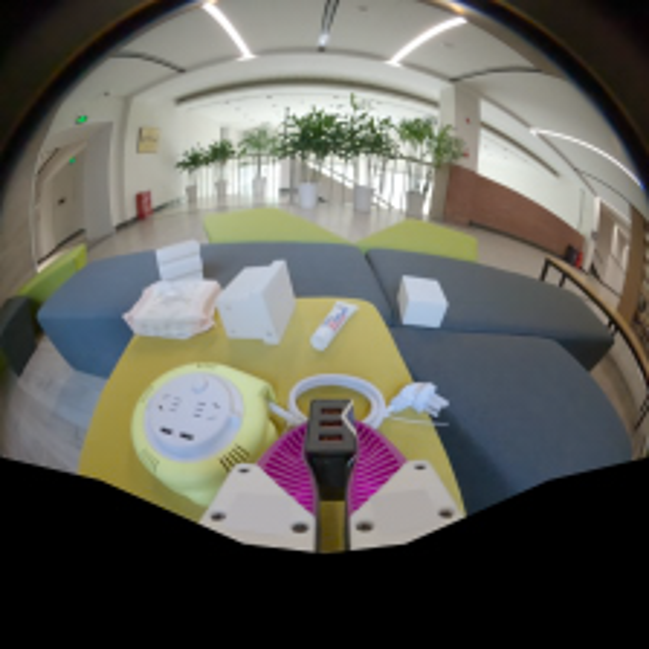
[request] What distance is point (247, 224) from the camera at (millimeters)?
[reply] 1112
[request] Does the camera see point (386, 427) from a shorter distance than point (296, 230)? Return a boolean.
[reply] true
[request] Say the depth of point (250, 265). Report lengths in millimeters.
[reply] 674
[request] What's the depth of point (334, 392) in this frame (millimeters)?
[reply] 276
[request] So how far away from us is point (149, 186) in this picture (millimeters)?
[reply] 3648
[request] From this vantage point, how far off is point (493, 212) (millimeters)?
[reply] 4160
[request] Report the point-to-point distance between point (247, 224) and point (334, 392). Report lengths in millimeters.
[reply] 1071
